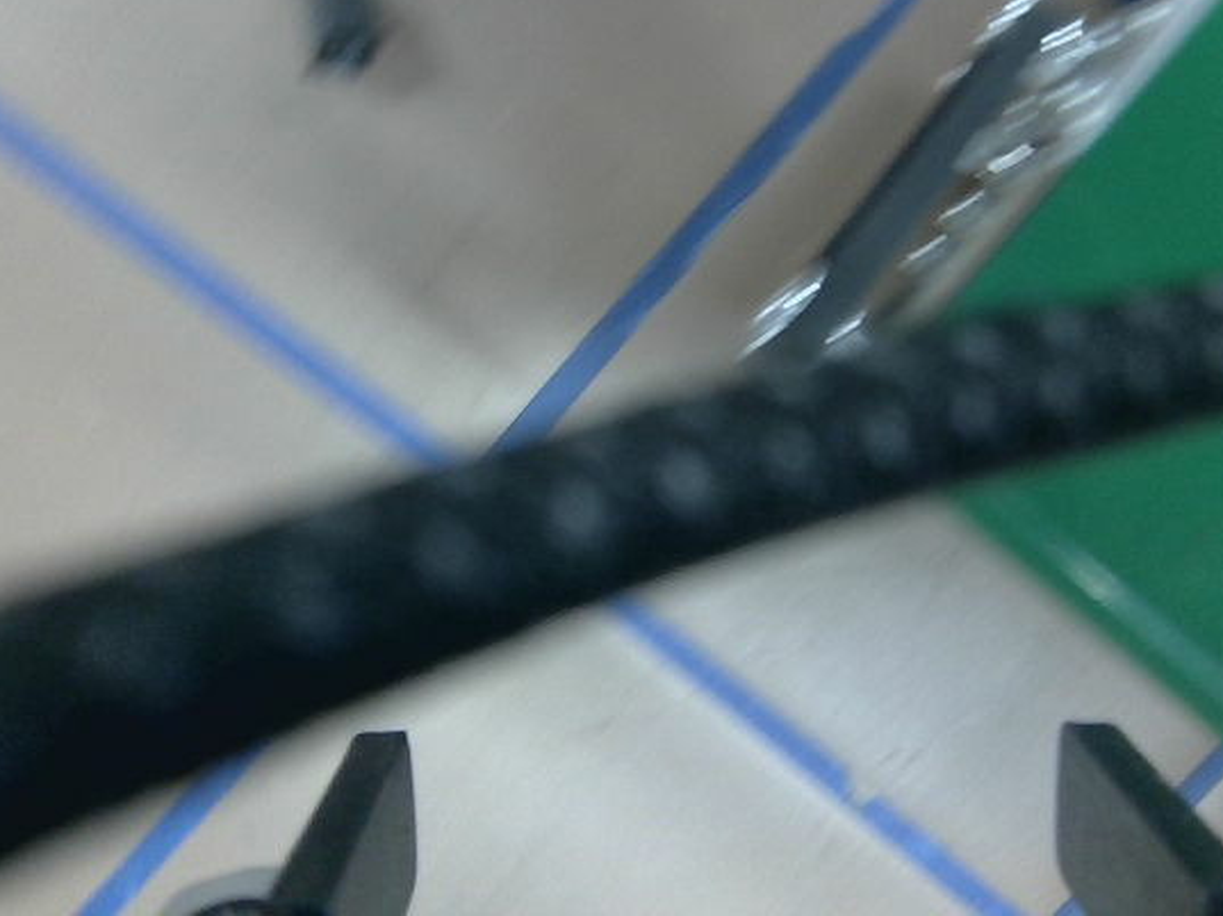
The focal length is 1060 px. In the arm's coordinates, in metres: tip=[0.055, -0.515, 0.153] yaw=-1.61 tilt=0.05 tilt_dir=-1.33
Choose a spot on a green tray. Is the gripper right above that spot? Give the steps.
Green tray: at (1212, 545)
Going straight down, the gripper lands at: (663, 513)
Offset right in the image ≈ 0.128 m
Offset up in the image ≈ 0.004 m
Image right, in the arm's axes = (cos(yaw), sin(yaw)) = (cos(-1.61), sin(-1.61)) = (-0.039, -0.999)
Image up, in the arm's axes = (-sin(yaw), cos(yaw)) = (0.999, -0.039)
Move = offset right × image right + offset up × image up = 0.128 × (-0.039, -0.999) + 0.004 × (0.999, -0.039) = (-0.001, -0.128) m
Target = tip + move = (0.055, -0.515) + (-0.001, -0.128) = (0.054, -0.643) m
Distance to move = √((-0.001)² + (-0.128)²) = 0.128 m
Lined up (within 0.02 m)? 0.128 ≥ 0.02, so no
